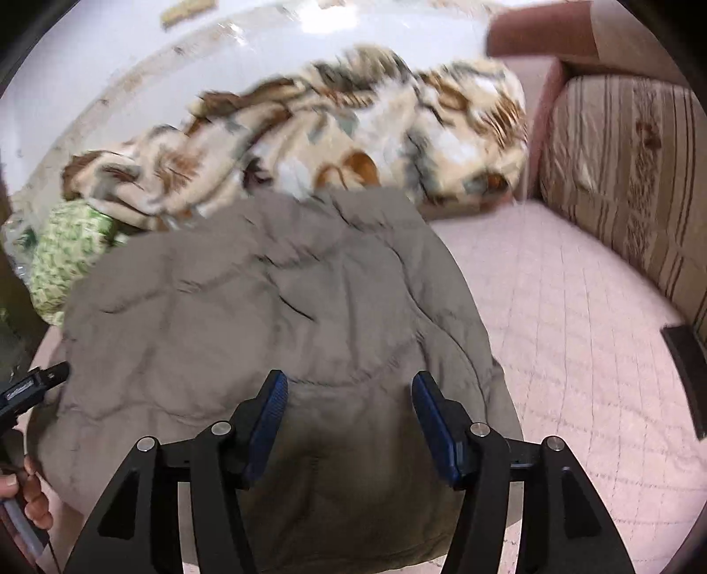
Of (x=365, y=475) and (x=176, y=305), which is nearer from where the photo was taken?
(x=365, y=475)

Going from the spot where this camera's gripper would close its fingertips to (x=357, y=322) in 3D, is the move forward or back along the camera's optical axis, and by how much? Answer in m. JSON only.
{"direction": "forward", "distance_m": 0.031}

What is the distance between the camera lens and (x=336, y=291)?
0.173 metres

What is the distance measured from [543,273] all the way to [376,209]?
23.7cm

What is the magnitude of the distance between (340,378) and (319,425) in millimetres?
29

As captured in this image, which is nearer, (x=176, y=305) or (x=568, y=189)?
(x=176, y=305)

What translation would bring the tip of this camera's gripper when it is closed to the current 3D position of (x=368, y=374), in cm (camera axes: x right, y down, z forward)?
(1.0, 0.1, 1.5)

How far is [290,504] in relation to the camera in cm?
10.2

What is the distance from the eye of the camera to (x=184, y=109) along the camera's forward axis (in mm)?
492

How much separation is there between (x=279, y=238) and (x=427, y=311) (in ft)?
0.395

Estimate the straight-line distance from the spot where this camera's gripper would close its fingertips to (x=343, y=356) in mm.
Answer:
23

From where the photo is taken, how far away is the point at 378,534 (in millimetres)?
88

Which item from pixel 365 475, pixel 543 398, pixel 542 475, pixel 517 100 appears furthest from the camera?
pixel 517 100

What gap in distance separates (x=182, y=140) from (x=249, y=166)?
0.211m

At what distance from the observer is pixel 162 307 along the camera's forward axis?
0.175 meters

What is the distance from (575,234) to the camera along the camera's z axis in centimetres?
34.3

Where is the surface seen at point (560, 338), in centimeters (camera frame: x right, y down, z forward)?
(21.0, 3.4, 20.7)

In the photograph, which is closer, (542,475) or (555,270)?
(542,475)

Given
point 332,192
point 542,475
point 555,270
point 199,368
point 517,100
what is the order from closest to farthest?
point 542,475 < point 199,368 < point 332,192 < point 555,270 < point 517,100

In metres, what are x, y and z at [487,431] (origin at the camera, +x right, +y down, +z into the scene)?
(0.043, 0.040, 0.070)

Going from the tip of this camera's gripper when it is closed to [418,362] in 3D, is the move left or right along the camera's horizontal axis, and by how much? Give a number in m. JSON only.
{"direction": "right", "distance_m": 0.036}

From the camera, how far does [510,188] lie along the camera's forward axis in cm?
37.0

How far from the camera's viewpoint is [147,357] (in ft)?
0.484

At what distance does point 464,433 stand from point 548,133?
611 mm

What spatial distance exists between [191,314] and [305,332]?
87 mm

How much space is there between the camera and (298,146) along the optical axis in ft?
1.274

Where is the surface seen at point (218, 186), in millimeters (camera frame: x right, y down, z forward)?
(-220, -200, 392)
